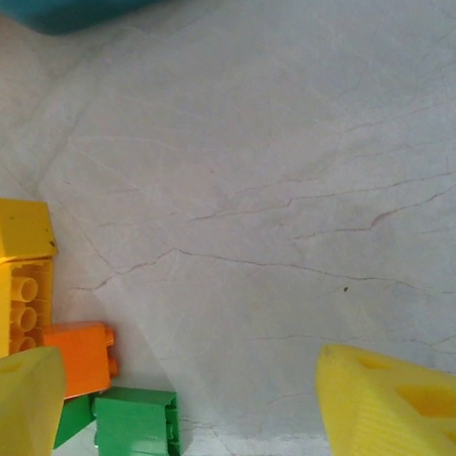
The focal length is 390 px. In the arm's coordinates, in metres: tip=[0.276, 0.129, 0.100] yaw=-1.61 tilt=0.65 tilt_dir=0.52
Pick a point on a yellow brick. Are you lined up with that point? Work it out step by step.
Yellow brick: at (0, 231)
Where the gripper would land if it went straight down: (263, 310)
Error right in the image ≈ -0.120 m
Error up in the image ≈ 0.037 m
Image right, in the arm's axes = (cos(yaw), sin(yaw)) = (cos(-1.61), sin(-1.61)) = (-0.039, -0.999)
Image up, in the arm's axes = (-sin(yaw), cos(yaw)) = (0.999, -0.039)
Move = error right × image right + error up × image up = -0.120 × (-0.039, -0.999) + 0.037 × (0.999, -0.039) = (0.042, 0.118) m
Goal = tip + move = (0.276, 0.129) + (0.042, 0.118) = (0.318, 0.247) m
Length of the move = √(0.042² + 0.118²) = 0.125 m
Lined up (within 0.02 m)? 0.125 ≥ 0.02, so no
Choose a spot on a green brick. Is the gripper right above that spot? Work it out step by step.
Green brick: at (137, 420)
Where the gripper would land if it went straight down: (263, 310)
Error right in the image ≈ -0.058 m
Error up in the image ≈ -0.052 m
Image right, in the arm's axes = (cos(yaw), sin(yaw)) = (cos(-1.61), sin(-1.61)) = (-0.039, -0.999)
Image up, in the arm's axes = (-sin(yaw), cos(yaw)) = (0.999, -0.039)
Move = error right × image right + error up × image up = -0.058 × (-0.039, -0.999) + (-0.052) × (0.999, -0.039) = (-0.050, 0.060) m
Goal = tip + move = (0.276, 0.129) + (-0.050, 0.060) = (0.226, 0.189) m
Length of the move = √((-0.050)² + 0.060²) = 0.078 m
Lined up (within 0.02 m)? 0.078 ≥ 0.02, so no
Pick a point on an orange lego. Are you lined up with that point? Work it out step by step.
Orange lego: at (83, 342)
Where the gripper would land if it went straight down: (263, 310)
Error right in the image ≈ -0.083 m
Error up in the image ≈ -0.016 m
Image right, in the arm's axes = (cos(yaw), sin(yaw)) = (cos(-1.61), sin(-1.61)) = (-0.039, -0.999)
Image up, in the arm's axes = (-sin(yaw), cos(yaw)) = (0.999, -0.039)
Move = error right × image right + error up × image up = -0.083 × (-0.039, -0.999) + (-0.016) × (0.999, -0.039) = (-0.013, 0.084) m
Goal = tip + move = (0.276, 0.129) + (-0.013, 0.084) = (0.263, 0.213) m
Length of the move = √((-0.013)² + 0.084²) = 0.085 m
Lined up (within 0.02 m)? 0.085 ≥ 0.02, so no
